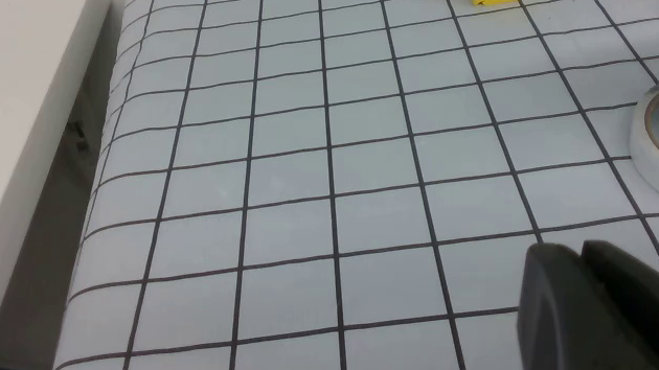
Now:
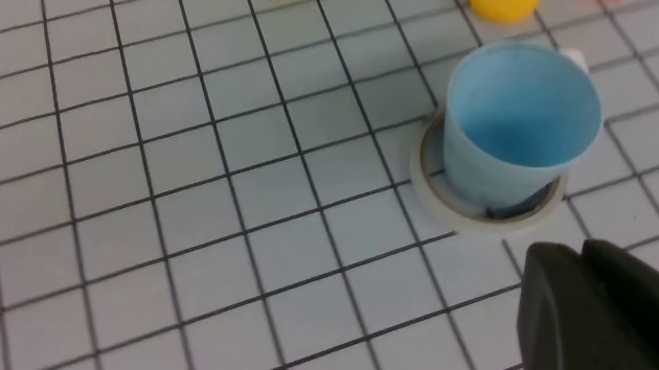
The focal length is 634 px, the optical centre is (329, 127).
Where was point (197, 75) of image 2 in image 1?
[390, 59]
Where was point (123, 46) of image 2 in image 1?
[325, 38]
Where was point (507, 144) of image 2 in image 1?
out of view
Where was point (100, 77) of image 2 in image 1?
[299, 57]
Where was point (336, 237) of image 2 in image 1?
[531, 200]
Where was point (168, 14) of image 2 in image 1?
[370, 16]
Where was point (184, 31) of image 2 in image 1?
[383, 29]
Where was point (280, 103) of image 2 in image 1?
[476, 83]
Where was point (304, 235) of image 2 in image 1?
[491, 194]
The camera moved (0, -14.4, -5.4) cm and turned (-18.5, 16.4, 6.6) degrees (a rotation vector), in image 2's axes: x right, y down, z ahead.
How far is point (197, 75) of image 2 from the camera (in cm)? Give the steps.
In image 1: (390, 59)
Lens distortion: small
With the camera's turn undone = (390, 59) rotated by (18.5, -16.4, -6.6) degrees = (180, -164)
Shift in y = -164 − 75 = -239 px
Pixels from centre = -164 − 127 = -291 px
Depth = (focal length × move down − pixels from centre × move ahead) ÷ shift = (634 × (-14.4) − (-291) × (-5.4)) ÷ (-239) = (-9129.6 − 1571.4) ÷ (-239) = -10701 ÷ (-239) = 44.8 cm
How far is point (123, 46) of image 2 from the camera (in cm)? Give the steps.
In image 1: (325, 38)
Lens distortion: small
With the camera's turn undone = (325, 38) rotated by (18.5, -16.4, -6.6) degrees = (100, -188)
Shift in y = -188 − 46 = -234 px
Pixels from centre = -188 − 127 = -315 px
Depth = (focal length × move down − pixels from centre × move ahead) ÷ shift = (634 × (-14.4) − (-315) × (-5.4)) ÷ (-234) = (-9129.6 − 1701) ÷ (-234) = -10830.6 ÷ (-234) = 46.3 cm
